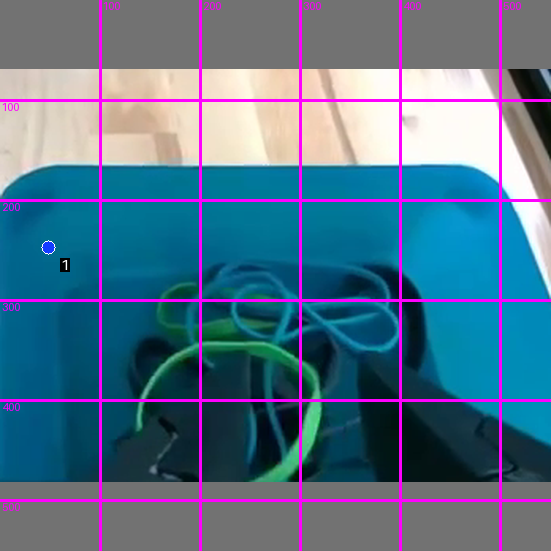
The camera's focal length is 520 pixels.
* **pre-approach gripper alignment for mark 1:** Left by 8.8 cm, up by 0.6 cm
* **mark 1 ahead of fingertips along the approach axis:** 8.0 cm
